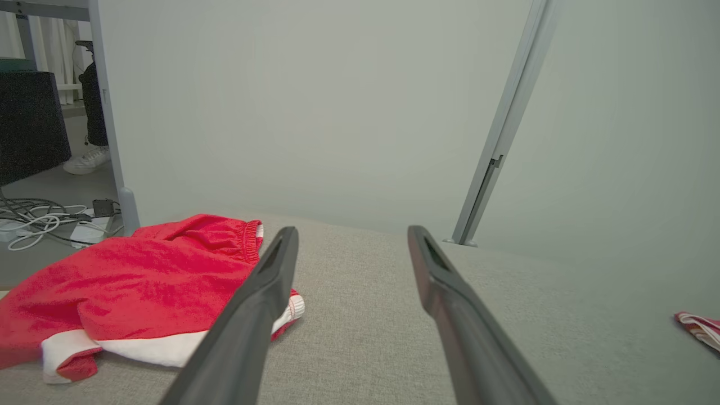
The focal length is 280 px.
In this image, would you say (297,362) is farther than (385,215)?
No

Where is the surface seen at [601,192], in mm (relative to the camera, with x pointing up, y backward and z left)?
(62, -742, -668)

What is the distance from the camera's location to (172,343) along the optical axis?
8.62 inches

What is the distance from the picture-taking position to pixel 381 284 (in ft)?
1.153

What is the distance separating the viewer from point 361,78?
64.5 centimetres

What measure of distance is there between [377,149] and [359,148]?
0.153ft

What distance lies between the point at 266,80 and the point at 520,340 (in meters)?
0.703

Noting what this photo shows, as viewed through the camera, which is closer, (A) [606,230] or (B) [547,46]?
(B) [547,46]

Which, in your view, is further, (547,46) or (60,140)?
(60,140)

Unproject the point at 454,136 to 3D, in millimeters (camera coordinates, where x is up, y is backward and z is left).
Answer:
(196, -694, -239)

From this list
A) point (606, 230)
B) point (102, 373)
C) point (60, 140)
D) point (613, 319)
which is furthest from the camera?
point (60, 140)

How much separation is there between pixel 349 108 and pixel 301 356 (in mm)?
580

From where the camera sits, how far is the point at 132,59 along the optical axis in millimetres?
635

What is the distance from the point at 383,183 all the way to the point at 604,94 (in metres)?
0.578

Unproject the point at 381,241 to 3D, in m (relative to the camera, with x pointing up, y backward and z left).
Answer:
(-0.045, -0.471, -0.037)

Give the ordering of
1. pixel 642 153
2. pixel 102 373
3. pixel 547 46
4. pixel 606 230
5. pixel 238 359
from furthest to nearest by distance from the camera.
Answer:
pixel 606 230 → pixel 642 153 → pixel 547 46 → pixel 102 373 → pixel 238 359

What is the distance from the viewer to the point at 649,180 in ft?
2.355

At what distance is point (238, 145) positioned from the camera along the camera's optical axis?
0.718 metres

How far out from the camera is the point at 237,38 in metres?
0.615

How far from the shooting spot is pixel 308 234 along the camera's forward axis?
451mm

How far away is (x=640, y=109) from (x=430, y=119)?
1.725 feet

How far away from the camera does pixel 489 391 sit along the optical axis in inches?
2.09

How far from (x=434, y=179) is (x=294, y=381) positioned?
0.621m
